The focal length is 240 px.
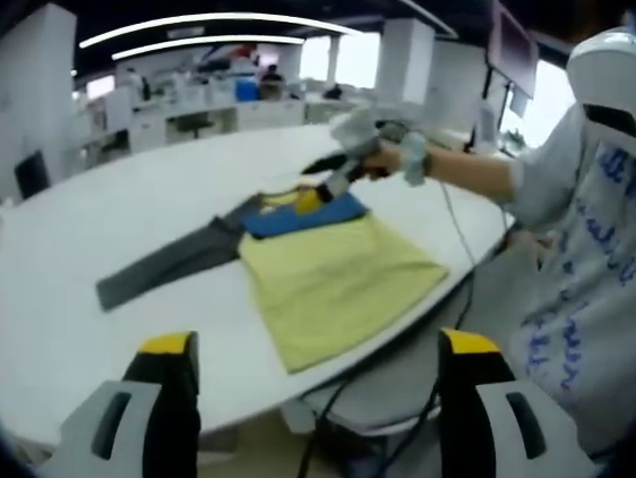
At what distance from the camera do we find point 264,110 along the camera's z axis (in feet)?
7.444

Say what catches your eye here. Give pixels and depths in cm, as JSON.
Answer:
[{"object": "garment", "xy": [324, 269], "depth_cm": 43.4}, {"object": "dark grey sleeve", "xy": [165, 265], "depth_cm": 39.1}, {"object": "large white table", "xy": [113, 216], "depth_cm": 48.8}]

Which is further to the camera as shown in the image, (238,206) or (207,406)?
(238,206)

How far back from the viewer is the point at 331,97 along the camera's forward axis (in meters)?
2.817

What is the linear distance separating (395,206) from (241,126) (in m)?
2.197

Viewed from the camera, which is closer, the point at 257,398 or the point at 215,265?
the point at 257,398

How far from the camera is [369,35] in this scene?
12.143 feet

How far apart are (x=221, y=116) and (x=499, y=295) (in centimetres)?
326.8

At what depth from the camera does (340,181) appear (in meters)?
0.366

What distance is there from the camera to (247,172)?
29.01 inches

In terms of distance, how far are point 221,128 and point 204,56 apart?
11.207 ft

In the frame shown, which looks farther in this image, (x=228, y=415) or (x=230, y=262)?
(x=230, y=262)

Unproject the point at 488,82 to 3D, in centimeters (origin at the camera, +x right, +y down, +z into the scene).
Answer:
(80.4, -73.0, 72.9)

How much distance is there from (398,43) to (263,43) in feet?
10.598

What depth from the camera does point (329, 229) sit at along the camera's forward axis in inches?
20.81

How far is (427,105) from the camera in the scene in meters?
4.165

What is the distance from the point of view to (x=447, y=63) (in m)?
3.342

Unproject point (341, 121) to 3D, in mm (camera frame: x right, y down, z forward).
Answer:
(36, -182, 341)
